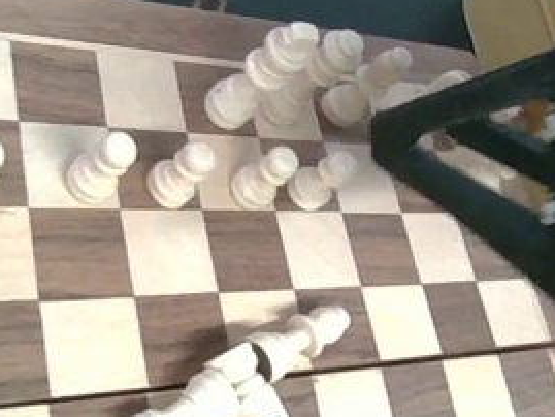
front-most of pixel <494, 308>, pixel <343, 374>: pixel <343, 374>
